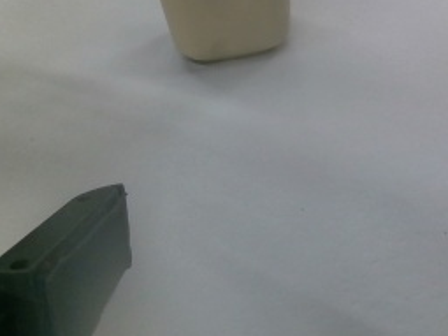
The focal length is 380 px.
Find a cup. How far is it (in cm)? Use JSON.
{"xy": [224, 9], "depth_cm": 23.1}
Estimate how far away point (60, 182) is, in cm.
20.4
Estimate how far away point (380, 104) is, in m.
0.22
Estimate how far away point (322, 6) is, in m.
0.30
